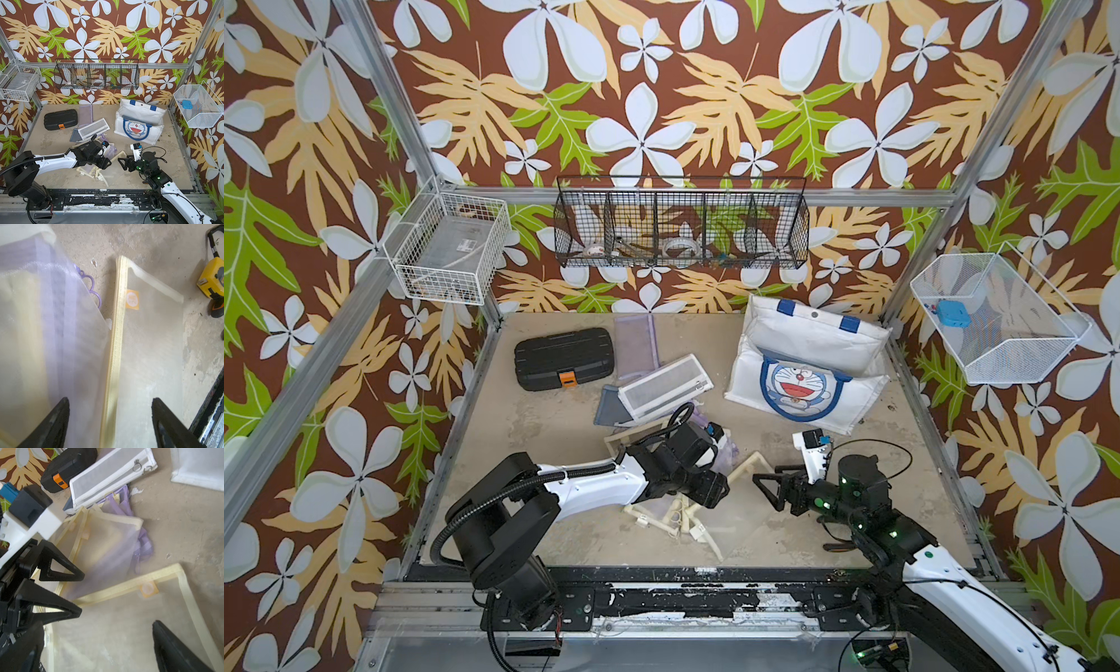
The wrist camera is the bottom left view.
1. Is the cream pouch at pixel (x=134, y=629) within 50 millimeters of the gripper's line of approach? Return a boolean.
False
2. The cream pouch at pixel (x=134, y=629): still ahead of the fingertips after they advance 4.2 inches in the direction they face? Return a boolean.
False
